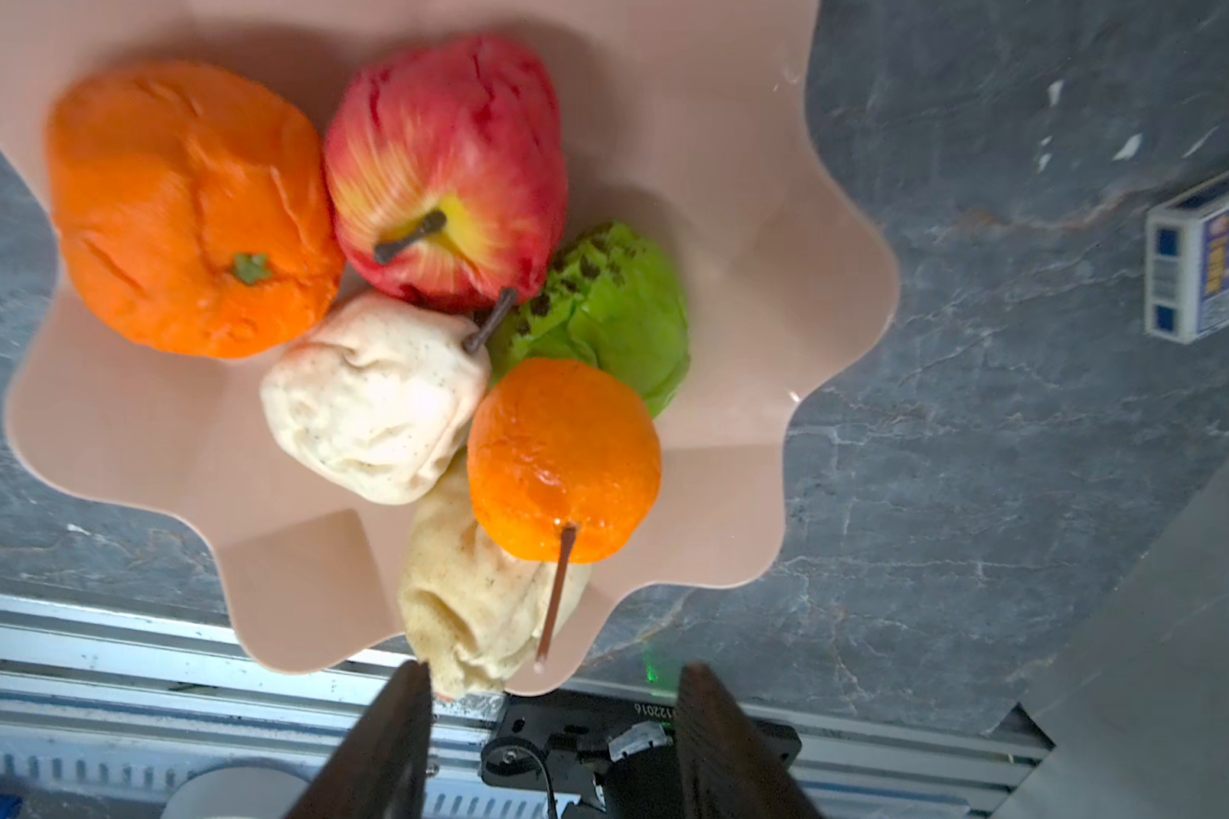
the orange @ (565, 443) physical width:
49 mm
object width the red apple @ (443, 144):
58 mm
